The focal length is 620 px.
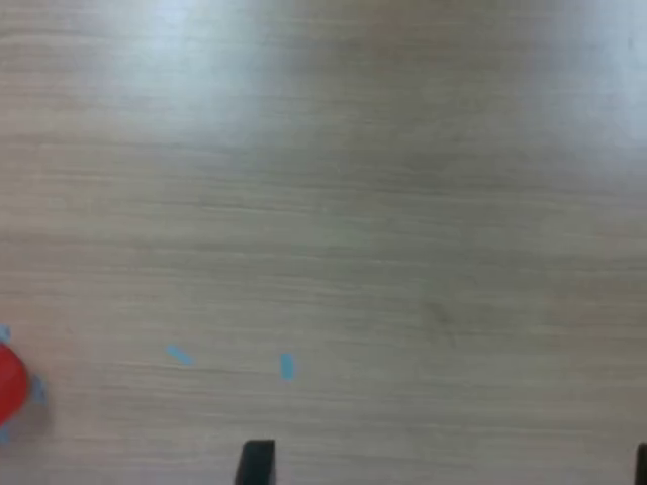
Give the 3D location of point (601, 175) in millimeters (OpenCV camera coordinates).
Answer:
(215, -54, 482)

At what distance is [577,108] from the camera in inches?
18.54

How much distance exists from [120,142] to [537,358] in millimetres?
381

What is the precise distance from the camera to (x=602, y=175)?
1.582 feet

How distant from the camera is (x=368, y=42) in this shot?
464 millimetres

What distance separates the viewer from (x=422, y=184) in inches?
19.21

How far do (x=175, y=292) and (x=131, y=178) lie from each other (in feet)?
0.327

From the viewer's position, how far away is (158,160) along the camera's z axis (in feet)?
1.606

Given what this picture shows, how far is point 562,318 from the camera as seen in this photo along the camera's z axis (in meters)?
0.510

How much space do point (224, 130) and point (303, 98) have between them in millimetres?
66

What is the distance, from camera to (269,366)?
52.8 cm

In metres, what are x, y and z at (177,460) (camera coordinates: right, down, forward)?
(-0.129, 0.191, 0.552)

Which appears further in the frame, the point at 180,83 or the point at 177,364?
the point at 177,364

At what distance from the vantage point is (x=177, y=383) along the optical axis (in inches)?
21.04

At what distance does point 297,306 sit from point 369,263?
7.0 cm

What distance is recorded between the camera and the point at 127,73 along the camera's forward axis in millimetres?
475

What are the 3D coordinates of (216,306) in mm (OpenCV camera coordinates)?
(-88, 52, 517)

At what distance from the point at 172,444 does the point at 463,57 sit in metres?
0.404

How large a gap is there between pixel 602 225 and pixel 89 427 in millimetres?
463
